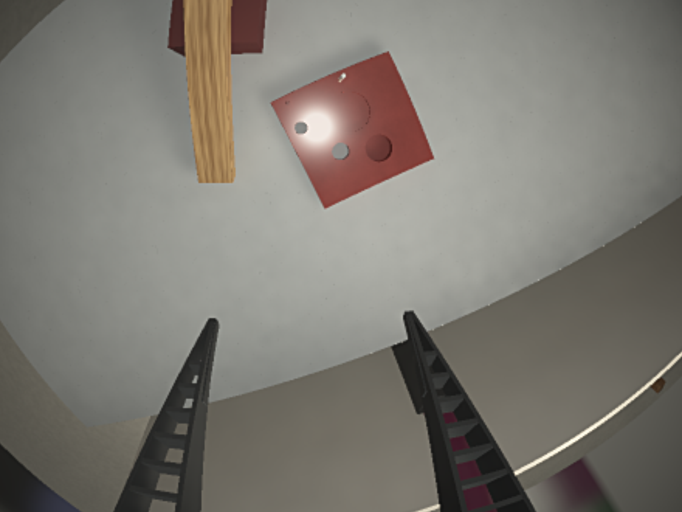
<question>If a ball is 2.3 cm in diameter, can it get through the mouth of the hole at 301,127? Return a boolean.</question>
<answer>False</answer>
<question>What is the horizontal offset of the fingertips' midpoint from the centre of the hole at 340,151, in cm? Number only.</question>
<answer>6.1</answer>
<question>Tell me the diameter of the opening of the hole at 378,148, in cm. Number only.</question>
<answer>3.4</answer>
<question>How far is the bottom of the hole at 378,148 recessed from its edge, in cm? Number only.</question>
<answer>1.1</answer>
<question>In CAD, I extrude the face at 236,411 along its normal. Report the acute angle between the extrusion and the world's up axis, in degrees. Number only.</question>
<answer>90</answer>
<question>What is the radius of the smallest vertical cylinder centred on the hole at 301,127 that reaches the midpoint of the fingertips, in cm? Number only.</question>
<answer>6.7</answer>
